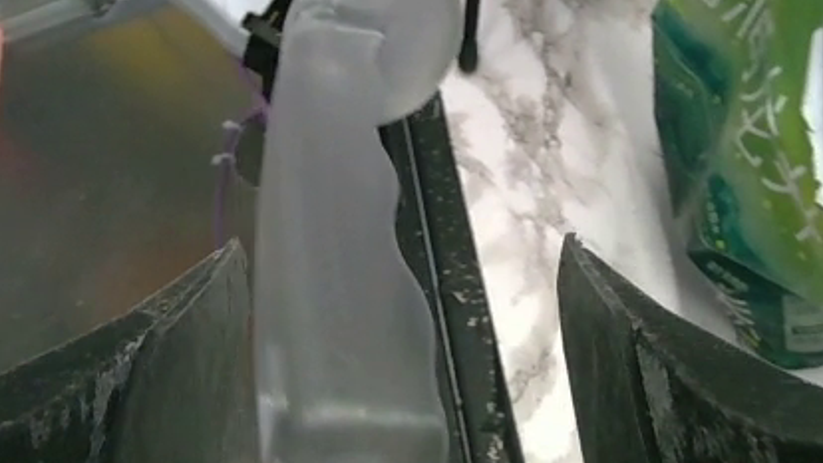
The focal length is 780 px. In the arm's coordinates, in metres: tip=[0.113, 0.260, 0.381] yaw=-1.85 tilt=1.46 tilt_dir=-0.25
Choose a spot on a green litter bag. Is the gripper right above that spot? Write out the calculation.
Green litter bag: pixel (798, 215)
Going straight down, the gripper lands at: (402, 262)
Gap right in the picture ≈ 0.115 m
Gap up in the picture ≈ 0.096 m
Picture right, in the arm's axes = (cos(yaw), sin(yaw)) = (cos(-1.85), sin(-1.85)) = (-0.276, -0.961)
Picture up, in the arm's axes = (-sin(yaw), cos(yaw)) = (0.961, -0.276)
Move = gap right × picture right + gap up × picture up = 0.115 × (-0.276, -0.961) + 0.096 × (0.961, -0.276) = (0.061, -0.137) m
Target = tip + move = (0.113, 0.260) + (0.061, -0.137) = (0.174, 0.123) m
Distance to move = √(0.061² + (-0.137)²) = 0.150 m
Lined up (within 0.02 m)? 0.150 ≥ 0.02, so no
